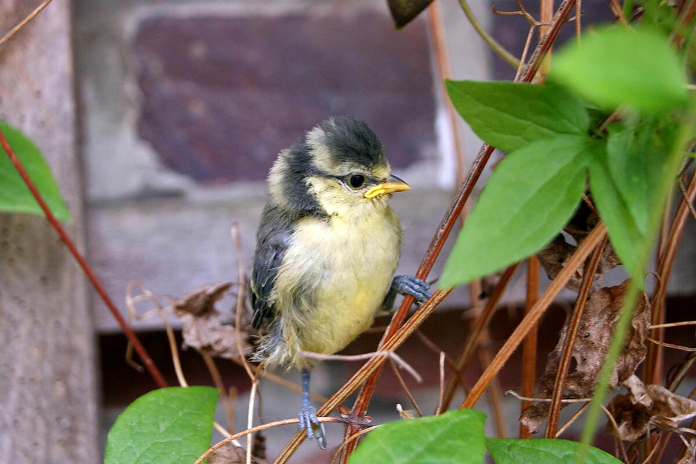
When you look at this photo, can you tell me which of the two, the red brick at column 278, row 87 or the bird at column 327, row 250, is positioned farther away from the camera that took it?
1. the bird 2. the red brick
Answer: 2
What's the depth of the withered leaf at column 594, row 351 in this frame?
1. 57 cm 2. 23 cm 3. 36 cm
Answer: 2
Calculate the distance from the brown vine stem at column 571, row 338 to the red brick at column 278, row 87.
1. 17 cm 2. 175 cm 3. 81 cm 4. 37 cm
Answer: 1
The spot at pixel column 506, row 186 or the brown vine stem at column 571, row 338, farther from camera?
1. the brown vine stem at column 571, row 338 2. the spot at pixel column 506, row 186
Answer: 1
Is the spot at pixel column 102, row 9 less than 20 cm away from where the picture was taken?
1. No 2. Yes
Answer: 1
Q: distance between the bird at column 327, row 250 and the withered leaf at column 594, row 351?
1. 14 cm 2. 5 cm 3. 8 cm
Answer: 3
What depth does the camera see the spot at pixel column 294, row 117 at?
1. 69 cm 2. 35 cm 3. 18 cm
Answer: 2
